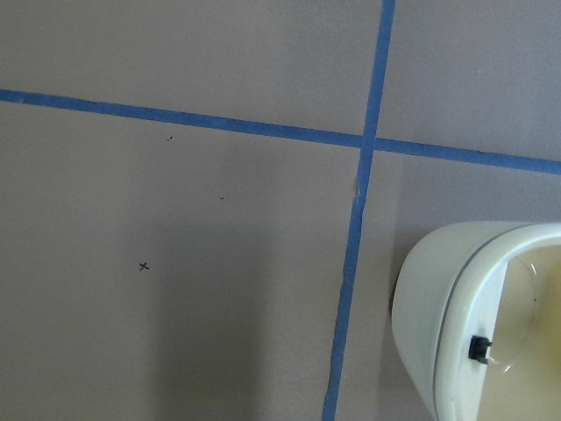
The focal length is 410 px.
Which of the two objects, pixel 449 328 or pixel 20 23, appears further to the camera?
pixel 20 23

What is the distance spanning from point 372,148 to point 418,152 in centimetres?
3.6

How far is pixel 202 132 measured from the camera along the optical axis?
1.082 ft

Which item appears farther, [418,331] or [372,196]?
[372,196]

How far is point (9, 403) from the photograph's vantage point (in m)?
0.338

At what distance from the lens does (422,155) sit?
0.324 meters

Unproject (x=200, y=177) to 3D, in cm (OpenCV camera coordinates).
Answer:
(-6.6, -2.6, 33.0)

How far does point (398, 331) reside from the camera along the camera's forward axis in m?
0.287

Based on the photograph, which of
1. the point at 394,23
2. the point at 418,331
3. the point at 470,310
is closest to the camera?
the point at 470,310

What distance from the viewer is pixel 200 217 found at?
1.085 feet

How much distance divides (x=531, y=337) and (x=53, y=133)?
1.378 feet

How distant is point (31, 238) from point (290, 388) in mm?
247

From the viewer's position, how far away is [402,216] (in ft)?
1.066

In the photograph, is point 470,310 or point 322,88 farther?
point 322,88

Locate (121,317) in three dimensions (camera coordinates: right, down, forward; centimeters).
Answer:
(-13.2, 9.0, 33.4)

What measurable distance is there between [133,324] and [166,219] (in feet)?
0.297

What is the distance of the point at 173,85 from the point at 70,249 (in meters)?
0.159

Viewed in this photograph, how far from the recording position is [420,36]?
0.323 m

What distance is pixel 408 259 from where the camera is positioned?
306 mm

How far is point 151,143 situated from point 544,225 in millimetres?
277

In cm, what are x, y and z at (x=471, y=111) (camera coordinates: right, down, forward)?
(15.1, -7.7, 32.2)

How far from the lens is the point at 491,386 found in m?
0.316

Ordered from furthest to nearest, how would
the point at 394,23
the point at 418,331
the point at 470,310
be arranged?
the point at 394,23, the point at 418,331, the point at 470,310
